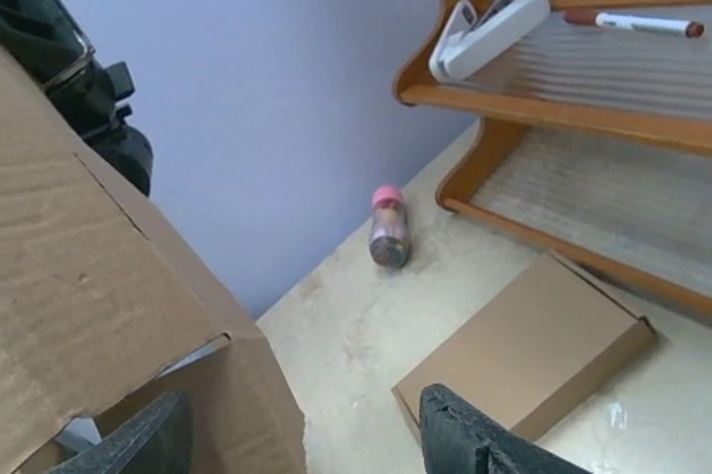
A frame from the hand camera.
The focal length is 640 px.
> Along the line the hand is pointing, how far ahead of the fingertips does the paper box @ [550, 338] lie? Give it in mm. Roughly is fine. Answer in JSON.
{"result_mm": 240}
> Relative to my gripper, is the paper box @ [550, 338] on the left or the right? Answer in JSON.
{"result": "right"}
